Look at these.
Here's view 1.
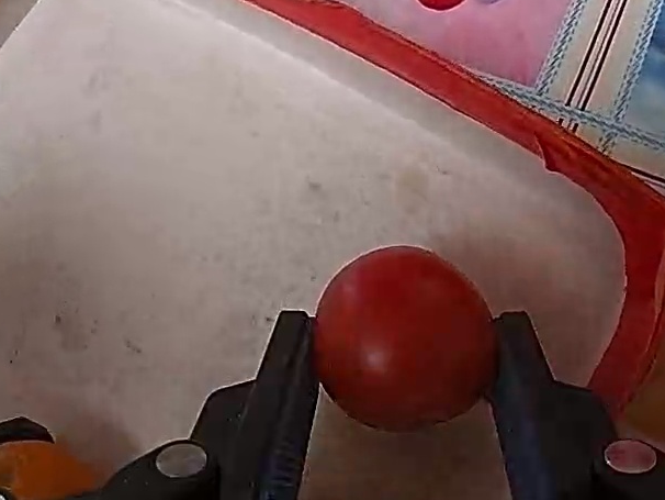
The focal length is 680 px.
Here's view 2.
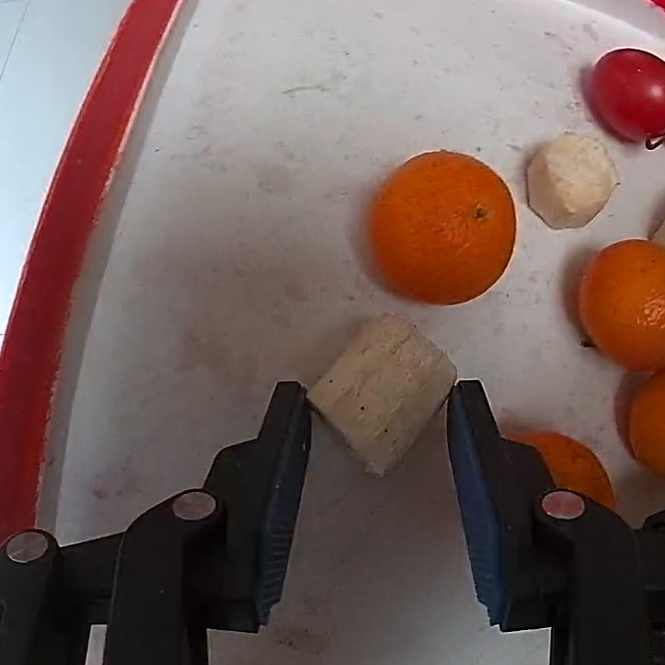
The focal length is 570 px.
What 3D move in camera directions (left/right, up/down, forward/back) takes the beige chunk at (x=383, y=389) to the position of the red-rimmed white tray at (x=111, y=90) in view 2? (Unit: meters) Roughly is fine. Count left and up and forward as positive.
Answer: [0.06, 0.07, 0.01]
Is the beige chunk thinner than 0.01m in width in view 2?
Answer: No
